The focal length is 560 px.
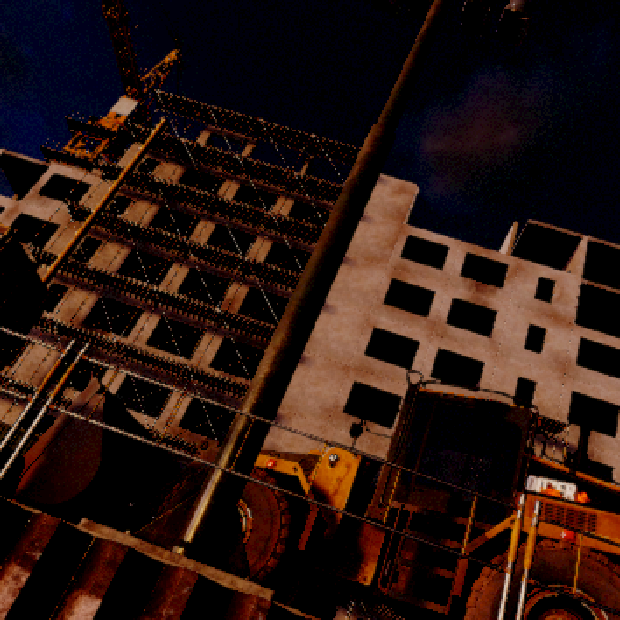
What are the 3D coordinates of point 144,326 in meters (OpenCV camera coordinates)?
(-9.70, 1.17, 33.03)

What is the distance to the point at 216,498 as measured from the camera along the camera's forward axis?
439cm

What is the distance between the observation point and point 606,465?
29.4m

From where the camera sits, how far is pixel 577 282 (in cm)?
3694

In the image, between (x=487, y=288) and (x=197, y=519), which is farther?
(x=487, y=288)

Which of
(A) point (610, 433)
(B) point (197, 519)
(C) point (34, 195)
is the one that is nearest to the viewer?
(B) point (197, 519)

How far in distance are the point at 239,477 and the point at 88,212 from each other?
115 ft

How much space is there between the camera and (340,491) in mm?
7550

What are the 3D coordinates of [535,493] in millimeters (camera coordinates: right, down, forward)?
(3044, 2495, 7286)

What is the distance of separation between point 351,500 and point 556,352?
96.9 feet

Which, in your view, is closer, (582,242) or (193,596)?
(193,596)

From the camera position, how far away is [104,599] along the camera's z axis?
327cm

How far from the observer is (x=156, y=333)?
36.6 m

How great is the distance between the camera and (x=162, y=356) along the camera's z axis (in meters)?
31.9

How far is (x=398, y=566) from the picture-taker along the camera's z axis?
6.97 metres

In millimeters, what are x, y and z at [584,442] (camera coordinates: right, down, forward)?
(3983, 1951, 7947)

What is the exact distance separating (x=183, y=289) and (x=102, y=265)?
5613 mm

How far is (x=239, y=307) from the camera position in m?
34.3

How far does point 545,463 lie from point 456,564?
1964 millimetres

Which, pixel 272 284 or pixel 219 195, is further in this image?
pixel 219 195

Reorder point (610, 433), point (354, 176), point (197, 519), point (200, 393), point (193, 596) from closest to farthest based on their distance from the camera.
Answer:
point (193, 596), point (197, 519), point (354, 176), point (200, 393), point (610, 433)

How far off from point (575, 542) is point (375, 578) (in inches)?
107

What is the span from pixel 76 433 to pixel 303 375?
23717 millimetres
